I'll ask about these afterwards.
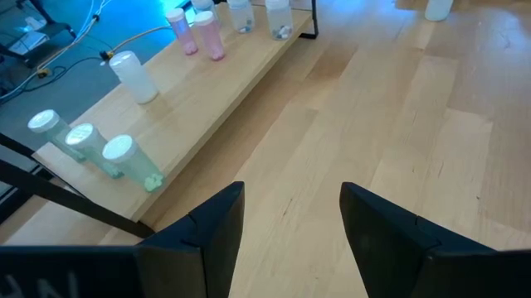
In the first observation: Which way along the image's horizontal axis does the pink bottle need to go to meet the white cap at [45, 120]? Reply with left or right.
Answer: left
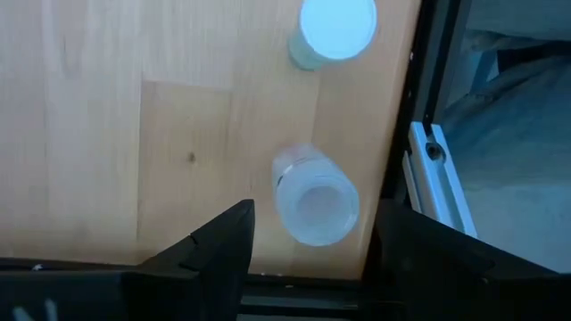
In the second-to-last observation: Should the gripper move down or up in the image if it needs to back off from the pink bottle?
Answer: down
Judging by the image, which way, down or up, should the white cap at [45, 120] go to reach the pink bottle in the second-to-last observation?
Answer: up
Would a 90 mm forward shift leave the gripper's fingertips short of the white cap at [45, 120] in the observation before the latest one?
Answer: yes
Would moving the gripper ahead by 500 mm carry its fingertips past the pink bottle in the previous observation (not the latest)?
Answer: yes
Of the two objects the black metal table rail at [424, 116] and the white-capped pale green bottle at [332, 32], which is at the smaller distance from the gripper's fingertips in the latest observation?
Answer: the white-capped pale green bottle
